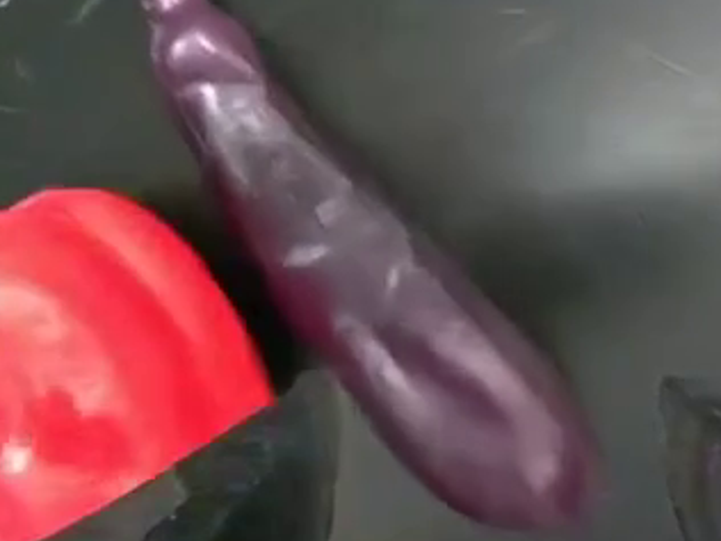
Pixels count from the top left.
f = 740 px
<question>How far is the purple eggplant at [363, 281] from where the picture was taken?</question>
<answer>15.7 cm</answer>
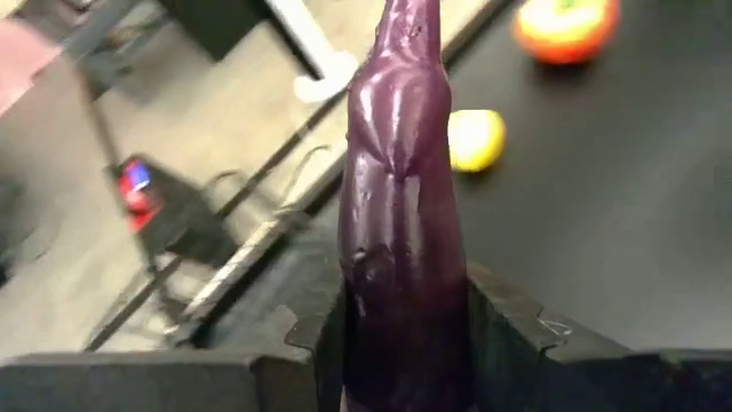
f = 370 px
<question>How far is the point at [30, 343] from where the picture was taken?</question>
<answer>197.0 cm</answer>
